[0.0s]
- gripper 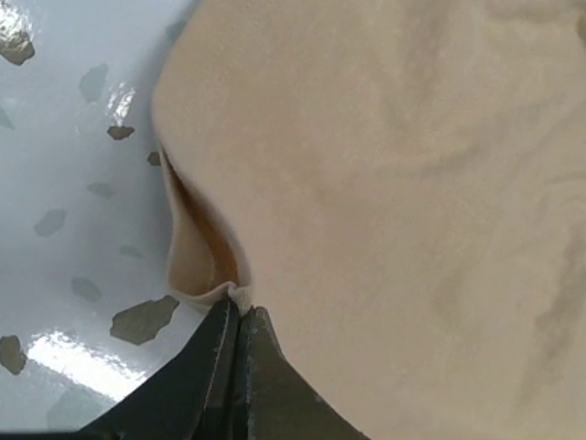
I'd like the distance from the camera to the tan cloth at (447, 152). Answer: 26.0 centimeters
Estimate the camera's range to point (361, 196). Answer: 24.6 centimeters
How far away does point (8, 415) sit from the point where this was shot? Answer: 19.8 centimeters
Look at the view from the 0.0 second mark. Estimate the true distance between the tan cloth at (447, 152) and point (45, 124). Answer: 16.3 centimeters
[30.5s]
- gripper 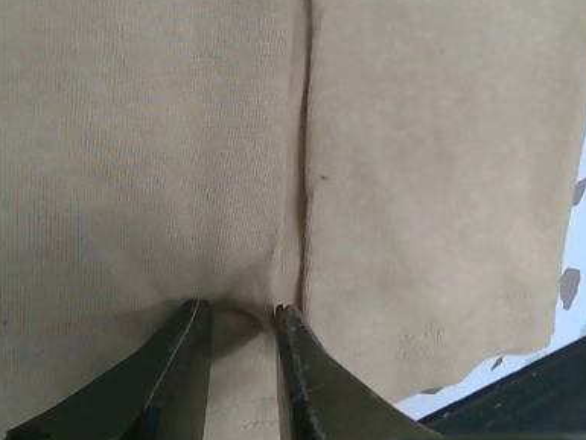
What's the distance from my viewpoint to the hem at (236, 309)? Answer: 15.2 centimeters
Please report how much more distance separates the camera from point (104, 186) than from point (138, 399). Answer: 4.0 centimeters
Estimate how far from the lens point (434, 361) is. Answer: 20.0 centimeters
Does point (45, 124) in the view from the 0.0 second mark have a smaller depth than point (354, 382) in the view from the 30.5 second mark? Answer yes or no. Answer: no
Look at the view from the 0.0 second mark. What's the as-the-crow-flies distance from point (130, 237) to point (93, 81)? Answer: 5.4 centimeters
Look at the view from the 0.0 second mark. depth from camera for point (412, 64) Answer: 24.6 centimeters
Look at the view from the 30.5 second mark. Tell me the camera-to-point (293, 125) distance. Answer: 14.4 centimeters
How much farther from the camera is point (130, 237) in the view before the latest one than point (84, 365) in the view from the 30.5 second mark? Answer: 7.1 centimeters
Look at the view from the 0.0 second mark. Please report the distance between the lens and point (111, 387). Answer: 21.2 centimeters
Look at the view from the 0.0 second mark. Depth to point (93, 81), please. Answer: 19.6 centimeters
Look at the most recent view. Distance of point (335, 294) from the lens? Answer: 16.7 centimeters
